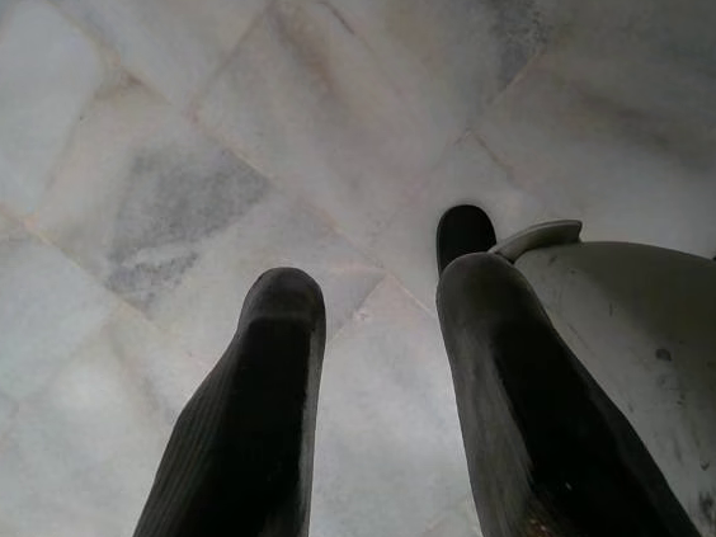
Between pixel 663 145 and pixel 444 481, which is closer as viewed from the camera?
pixel 663 145

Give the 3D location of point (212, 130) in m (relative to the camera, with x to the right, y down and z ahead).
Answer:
(-0.178, -0.169, 0.627)

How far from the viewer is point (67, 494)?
2.360 feet

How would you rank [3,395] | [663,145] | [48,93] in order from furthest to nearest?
[3,395], [48,93], [663,145]

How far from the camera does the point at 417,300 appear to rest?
0.63 metres

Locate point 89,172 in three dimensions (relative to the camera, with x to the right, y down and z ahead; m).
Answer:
(-0.343, -0.124, 0.651)

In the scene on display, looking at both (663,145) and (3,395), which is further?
(3,395)

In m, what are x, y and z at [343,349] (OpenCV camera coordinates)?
(-0.018, 0.102, 0.648)

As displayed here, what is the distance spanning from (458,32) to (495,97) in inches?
3.31

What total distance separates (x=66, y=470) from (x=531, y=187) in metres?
0.73

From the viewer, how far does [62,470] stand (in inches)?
28.14

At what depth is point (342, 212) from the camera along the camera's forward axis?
625 millimetres

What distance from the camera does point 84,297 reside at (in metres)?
0.68

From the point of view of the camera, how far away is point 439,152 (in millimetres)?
605

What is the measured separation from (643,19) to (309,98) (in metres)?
0.38

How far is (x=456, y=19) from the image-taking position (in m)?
0.58

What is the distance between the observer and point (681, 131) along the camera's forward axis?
0.58 meters

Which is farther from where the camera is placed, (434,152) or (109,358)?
(109,358)

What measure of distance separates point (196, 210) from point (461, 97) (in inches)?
13.71

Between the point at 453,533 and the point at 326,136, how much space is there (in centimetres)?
52.5

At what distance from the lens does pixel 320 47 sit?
1.975 ft

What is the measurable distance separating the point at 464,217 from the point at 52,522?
71.3 centimetres

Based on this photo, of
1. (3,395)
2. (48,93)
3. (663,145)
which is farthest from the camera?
(3,395)
